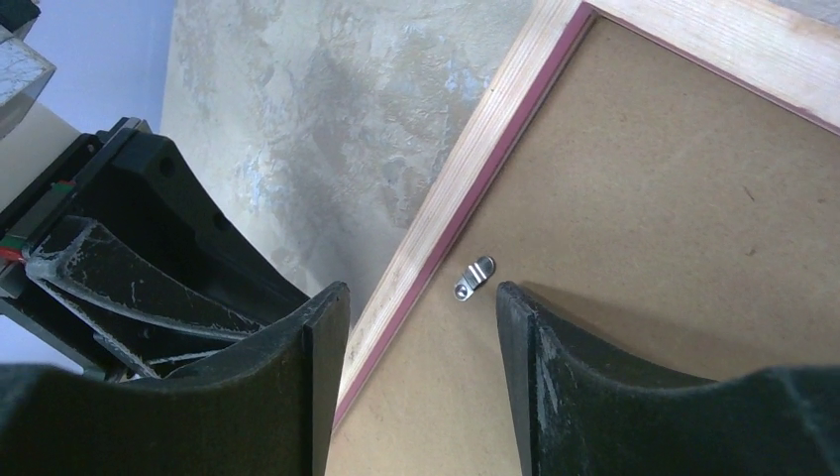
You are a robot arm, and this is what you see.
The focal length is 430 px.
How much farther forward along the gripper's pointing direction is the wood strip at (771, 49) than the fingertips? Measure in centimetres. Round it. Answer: around 1 centimetre
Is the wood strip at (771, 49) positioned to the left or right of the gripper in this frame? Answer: right
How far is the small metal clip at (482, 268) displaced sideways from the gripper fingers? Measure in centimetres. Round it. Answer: right: 2 centimetres
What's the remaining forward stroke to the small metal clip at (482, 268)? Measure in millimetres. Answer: around 10 millimetres
